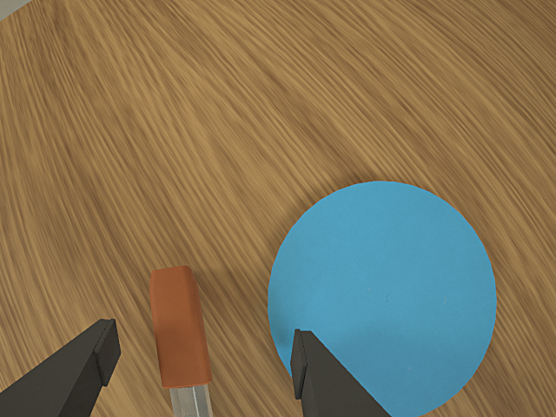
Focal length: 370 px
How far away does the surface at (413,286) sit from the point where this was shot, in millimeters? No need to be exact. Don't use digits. One hundred twenty-five millimetres.
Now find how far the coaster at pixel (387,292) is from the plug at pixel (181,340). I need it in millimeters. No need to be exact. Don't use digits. Seventy-two millimetres.
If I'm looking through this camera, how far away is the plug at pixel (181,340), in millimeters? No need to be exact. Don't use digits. One hundred nine millimetres.
